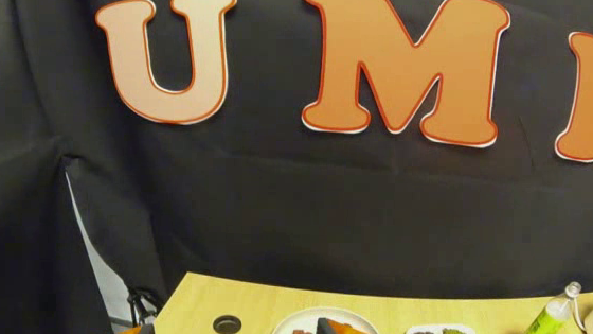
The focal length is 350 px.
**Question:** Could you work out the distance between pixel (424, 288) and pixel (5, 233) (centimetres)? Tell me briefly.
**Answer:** The distance of pixel (424, 288) from pixel (5, 233) is about 96.1 cm.

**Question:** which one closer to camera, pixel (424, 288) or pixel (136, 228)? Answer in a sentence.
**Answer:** Of pixel (424, 288) and pixel (136, 228), the shallower in depth is pixel (424, 288).

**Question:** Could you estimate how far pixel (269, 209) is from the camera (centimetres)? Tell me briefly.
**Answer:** The photo places pixel (269, 209) at a depth of 68.0 cm.

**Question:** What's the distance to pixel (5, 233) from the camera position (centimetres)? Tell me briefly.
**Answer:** The camera is separated from pixel (5, 233) by 55.1 cm.

